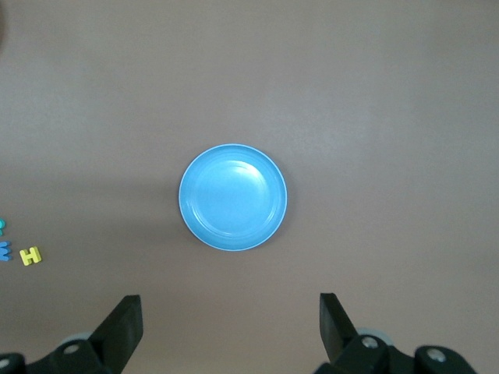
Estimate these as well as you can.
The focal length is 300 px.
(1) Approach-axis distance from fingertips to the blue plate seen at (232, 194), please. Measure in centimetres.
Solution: 41
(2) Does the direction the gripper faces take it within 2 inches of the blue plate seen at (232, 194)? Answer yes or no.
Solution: Yes
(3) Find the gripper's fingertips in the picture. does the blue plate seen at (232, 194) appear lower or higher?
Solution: Higher
